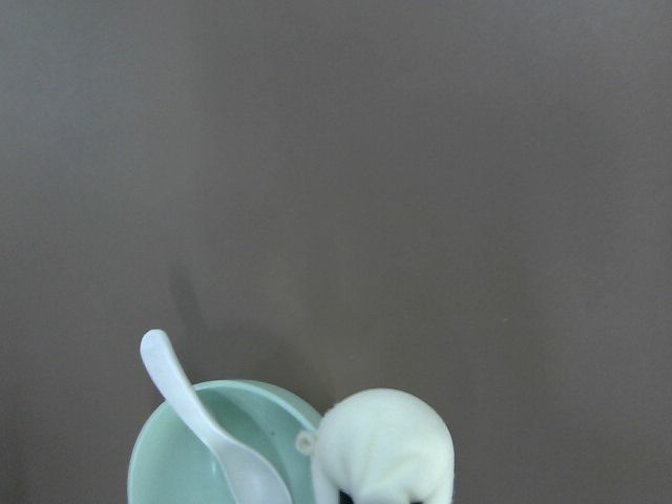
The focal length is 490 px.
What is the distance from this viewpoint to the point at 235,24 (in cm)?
32.0

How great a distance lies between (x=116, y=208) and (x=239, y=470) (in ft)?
0.661

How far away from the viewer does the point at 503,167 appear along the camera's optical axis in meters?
0.268

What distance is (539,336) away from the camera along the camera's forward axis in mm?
261

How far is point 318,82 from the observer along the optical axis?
0.302m

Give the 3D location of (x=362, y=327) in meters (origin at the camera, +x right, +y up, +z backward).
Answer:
(0.015, -0.046, -0.291)

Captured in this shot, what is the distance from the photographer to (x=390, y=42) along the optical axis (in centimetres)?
28.8

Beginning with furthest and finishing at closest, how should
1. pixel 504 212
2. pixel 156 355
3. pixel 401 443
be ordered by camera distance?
1. pixel 504 212
2. pixel 156 355
3. pixel 401 443

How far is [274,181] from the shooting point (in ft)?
1.016

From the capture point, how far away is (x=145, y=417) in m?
0.336

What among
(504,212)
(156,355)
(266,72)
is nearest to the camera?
(156,355)

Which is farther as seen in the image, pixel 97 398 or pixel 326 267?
pixel 97 398

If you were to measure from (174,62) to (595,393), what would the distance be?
330 mm

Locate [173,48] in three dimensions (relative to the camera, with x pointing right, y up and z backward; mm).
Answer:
(-113, 139, -335)

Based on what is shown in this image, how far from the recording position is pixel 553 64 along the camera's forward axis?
261 mm

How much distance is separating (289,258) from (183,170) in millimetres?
99

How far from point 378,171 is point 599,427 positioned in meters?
0.182

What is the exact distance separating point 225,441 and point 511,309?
0.551 feet

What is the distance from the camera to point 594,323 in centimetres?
25.3

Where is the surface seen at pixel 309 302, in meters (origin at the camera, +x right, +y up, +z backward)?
(-0.017, -0.033, -0.301)

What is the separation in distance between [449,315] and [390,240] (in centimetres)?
5.5

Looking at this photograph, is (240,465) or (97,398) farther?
(97,398)
